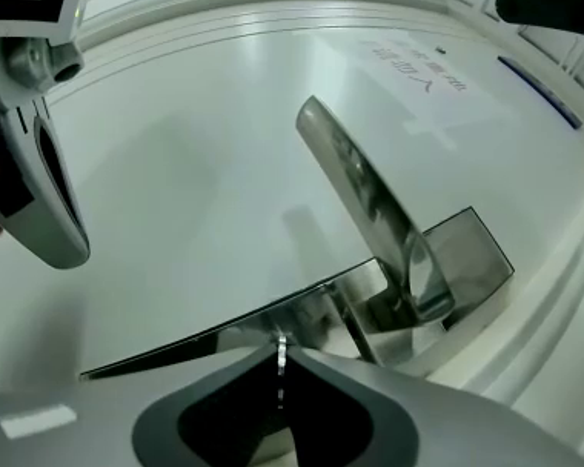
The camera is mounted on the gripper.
<question>Between the spot at pixel (234, 25) and the thin metal key at pixel (282, 351), how far is it in centimeters?</question>
<answer>57 centimetres</answer>
<question>Estimate the distance between the camera and the spot at pixel (235, 79). (Unit: centimeters)</question>
<answer>26 centimetres</answer>
<question>which one closer to camera, the plate at pixel (472, 257) or the thin metal key at pixel (282, 351)?</question>
<answer>the thin metal key</answer>
<question>Tell me how far into the scene the spot at pixel (503, 191) sits, measured from the camera. (Unit: centimeters)</question>
<answer>19 centimetres</answer>
<question>Are the camera and the spot at pixel (278, 249) separated by more than 11 centimetres?</question>
<answer>yes</answer>
<question>From the plate at pixel (472, 257), how far is the spot at pixel (420, 200) in centimeters?</question>
<answer>6 centimetres</answer>
<question>How far is the spot at pixel (278, 249) to the spot at pixel (114, 283) in centimeters?</question>
<answer>12 centimetres</answer>
<question>Guess how far the spot at pixel (114, 283) is from the lens. (Unit: centimeters)</question>
<answer>14 centimetres</answer>
